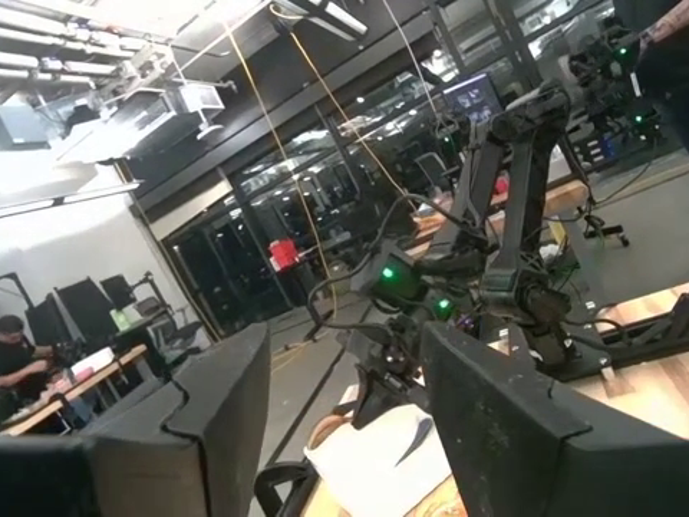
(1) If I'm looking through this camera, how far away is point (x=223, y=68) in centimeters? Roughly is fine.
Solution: 460
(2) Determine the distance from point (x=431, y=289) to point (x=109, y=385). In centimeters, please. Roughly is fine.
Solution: 364
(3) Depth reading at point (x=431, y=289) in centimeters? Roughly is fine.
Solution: 60
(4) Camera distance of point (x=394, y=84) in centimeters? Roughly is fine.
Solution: 447
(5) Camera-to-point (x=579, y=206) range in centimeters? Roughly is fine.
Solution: 173
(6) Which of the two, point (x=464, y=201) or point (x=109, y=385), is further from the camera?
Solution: point (x=109, y=385)
